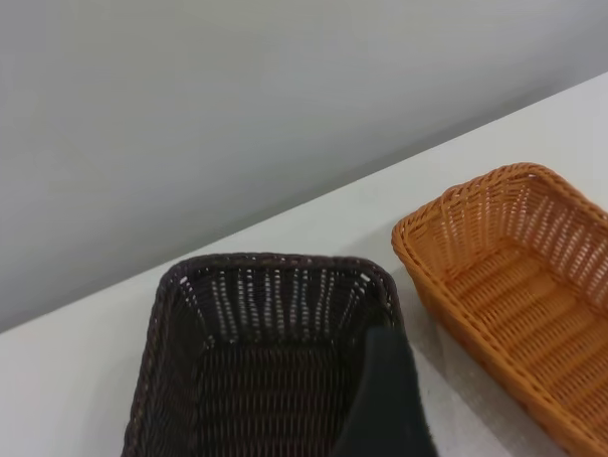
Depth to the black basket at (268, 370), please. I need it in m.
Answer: 0.560 metres.
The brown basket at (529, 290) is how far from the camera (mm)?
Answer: 625 millimetres.
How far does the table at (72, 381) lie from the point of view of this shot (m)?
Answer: 0.568 metres.
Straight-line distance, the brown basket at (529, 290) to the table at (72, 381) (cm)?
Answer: 45.0 centimetres.
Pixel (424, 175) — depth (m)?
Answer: 0.766 metres.
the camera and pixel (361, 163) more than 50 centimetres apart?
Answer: Yes.
